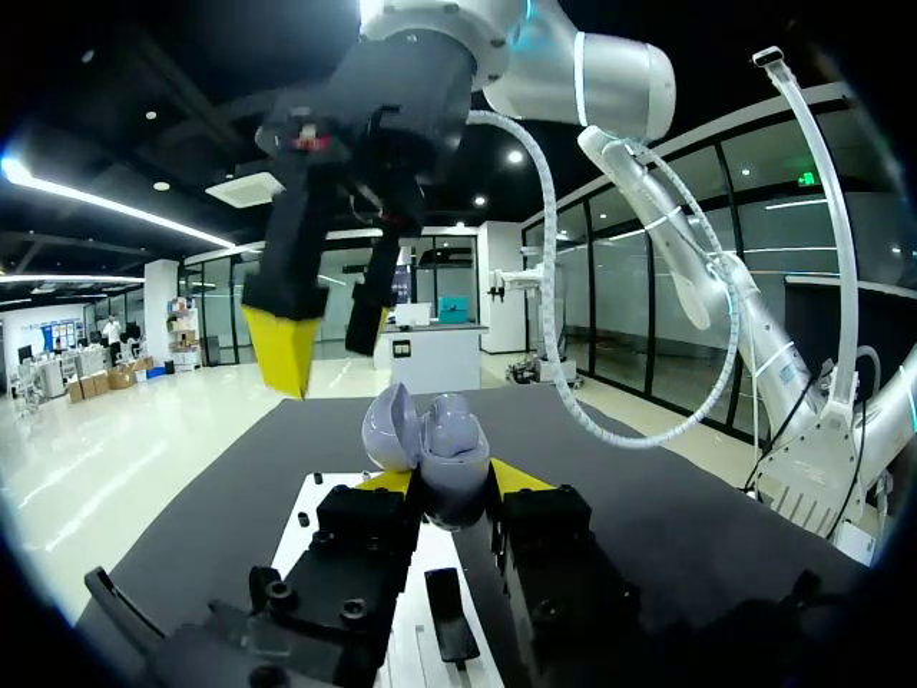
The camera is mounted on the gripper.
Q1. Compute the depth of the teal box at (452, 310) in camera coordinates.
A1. I'd estimate 307.6 cm.

